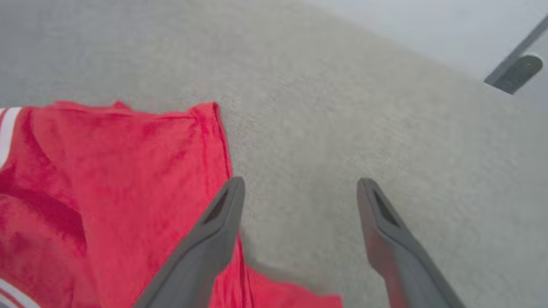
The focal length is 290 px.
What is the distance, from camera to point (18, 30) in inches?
12.40

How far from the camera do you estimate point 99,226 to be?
241 millimetres

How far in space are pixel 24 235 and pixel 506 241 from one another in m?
0.397

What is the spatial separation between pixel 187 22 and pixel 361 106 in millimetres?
206

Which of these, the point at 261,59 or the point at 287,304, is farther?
the point at 261,59

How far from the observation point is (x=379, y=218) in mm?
87

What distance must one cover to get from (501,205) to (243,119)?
0.244 metres

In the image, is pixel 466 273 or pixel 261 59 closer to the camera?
pixel 466 273

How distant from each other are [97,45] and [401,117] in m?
0.318

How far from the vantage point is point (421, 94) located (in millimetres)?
276

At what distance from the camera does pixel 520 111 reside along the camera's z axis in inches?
10.68

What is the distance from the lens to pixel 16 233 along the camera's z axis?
0.796ft

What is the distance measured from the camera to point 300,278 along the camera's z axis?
0.226 meters

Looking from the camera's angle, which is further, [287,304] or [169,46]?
[169,46]

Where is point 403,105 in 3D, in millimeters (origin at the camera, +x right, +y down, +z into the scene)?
(128, -48, 272)

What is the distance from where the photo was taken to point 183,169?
258mm

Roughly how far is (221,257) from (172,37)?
28.1 centimetres

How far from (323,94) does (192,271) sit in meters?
0.231

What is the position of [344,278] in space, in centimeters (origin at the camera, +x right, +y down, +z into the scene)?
(5.5, 9.6, 22.4)

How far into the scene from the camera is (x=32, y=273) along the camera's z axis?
239 mm

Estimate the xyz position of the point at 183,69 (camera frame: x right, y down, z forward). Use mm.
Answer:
(-90, -84, 288)
